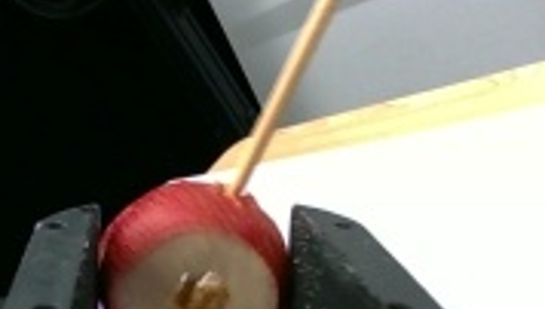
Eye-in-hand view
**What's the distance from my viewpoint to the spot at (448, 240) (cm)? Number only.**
35.3

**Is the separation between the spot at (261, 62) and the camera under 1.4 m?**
no

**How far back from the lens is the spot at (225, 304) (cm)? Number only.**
9.6

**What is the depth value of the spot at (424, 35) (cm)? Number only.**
173.1

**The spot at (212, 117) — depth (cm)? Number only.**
171.3

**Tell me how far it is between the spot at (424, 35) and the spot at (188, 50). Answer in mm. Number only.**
566

